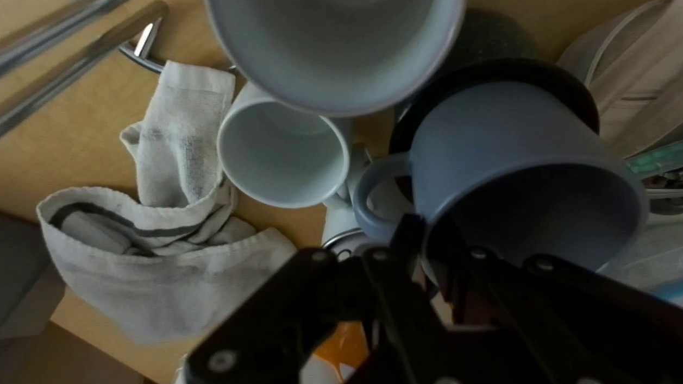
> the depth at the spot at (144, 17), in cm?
22.4 cm
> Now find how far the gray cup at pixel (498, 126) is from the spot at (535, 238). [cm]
7.3 cm
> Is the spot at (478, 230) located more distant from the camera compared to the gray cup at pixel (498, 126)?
yep
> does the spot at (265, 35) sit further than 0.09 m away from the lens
yep
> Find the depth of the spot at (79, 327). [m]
0.541 m
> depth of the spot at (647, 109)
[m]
0.267 m
